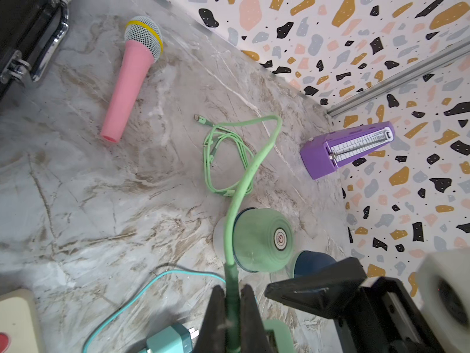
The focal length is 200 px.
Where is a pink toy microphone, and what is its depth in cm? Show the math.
Pixel: (132, 78)
Edge pixels: (121, 137), (149, 17)
Span in pixels = sqrt((149 - 121)^2 + (137 - 17)^2) = 123 px
Real span: about 15.8 cm
Distance from the camera = focal length * real span / span in pixels = 200 * 15.8 / 123 = 25.7 cm
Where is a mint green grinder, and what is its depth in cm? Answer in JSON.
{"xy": [263, 240], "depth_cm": 25.2}
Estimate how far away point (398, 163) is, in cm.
61.7
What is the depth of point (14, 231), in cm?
19.5
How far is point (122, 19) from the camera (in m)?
0.298
